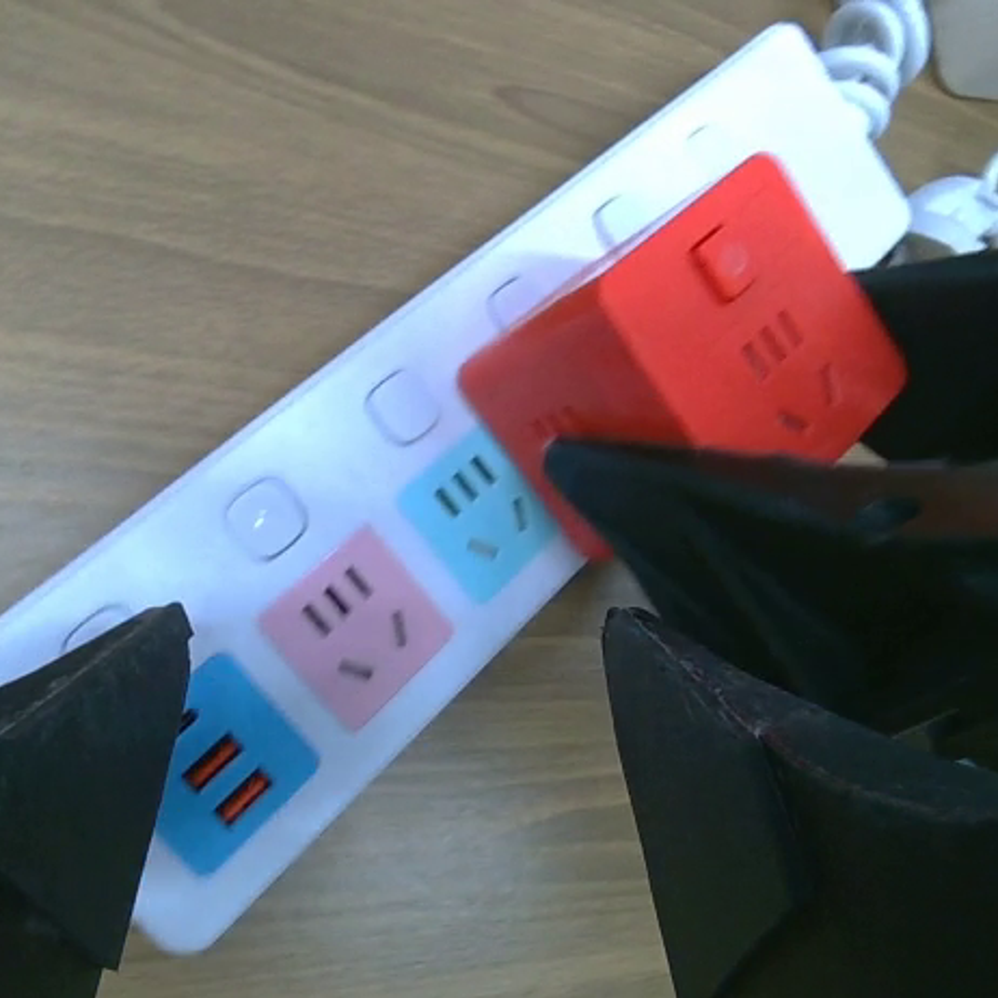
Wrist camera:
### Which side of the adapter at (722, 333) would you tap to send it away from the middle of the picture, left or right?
left

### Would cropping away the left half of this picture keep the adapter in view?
yes

